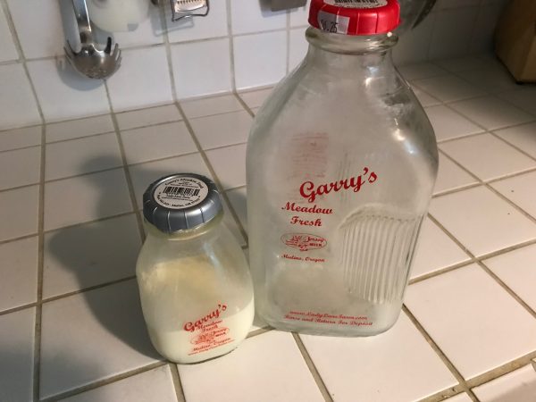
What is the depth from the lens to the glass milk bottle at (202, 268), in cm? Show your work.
Edges: (172, 174), (209, 360)
Real span across the view ≈ 14.4 cm
Apparent span = √((209 - 172)² + (360 - 174)²) = 190 px
Focal length ≈ 470 px
Depth = focal length × real span / apparent span = 470 × 14.4 / 190 = 35.6 cm
